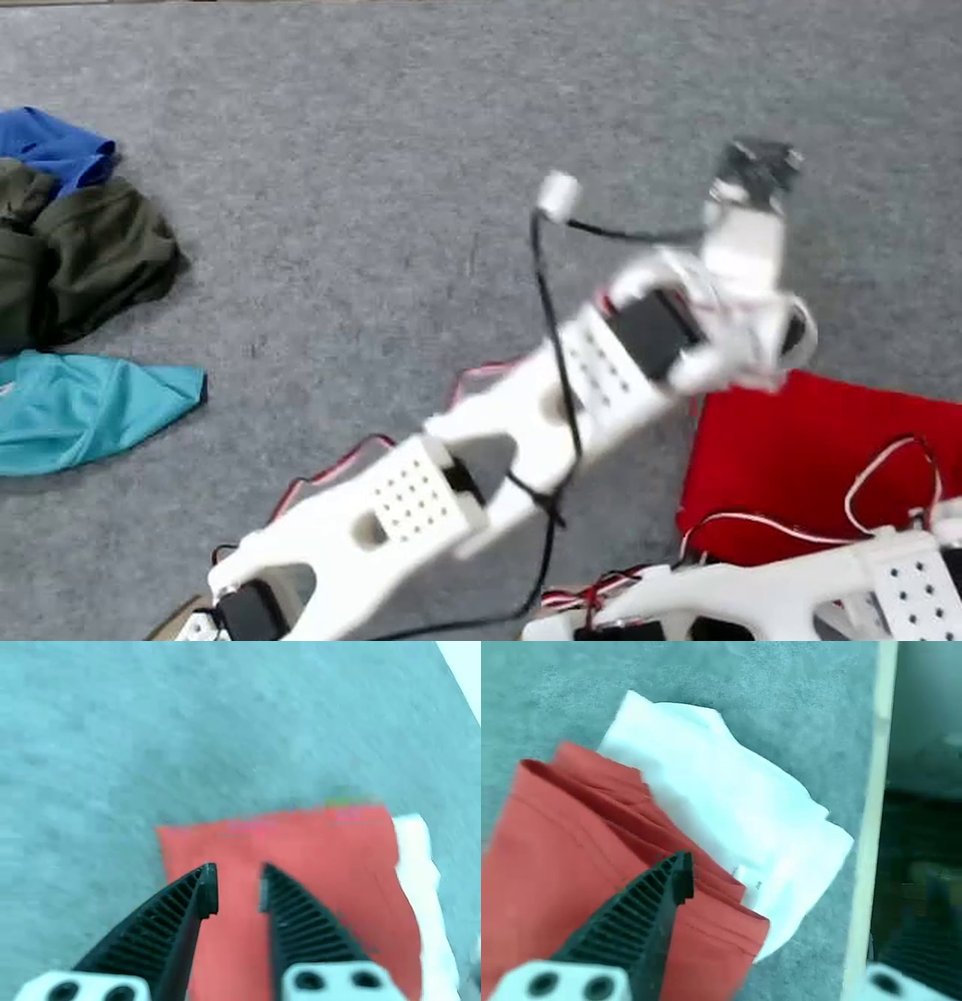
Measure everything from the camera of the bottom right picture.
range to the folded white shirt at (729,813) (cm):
19
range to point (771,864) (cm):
18
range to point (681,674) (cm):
21
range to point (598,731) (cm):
23
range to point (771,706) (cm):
20
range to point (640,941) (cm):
8
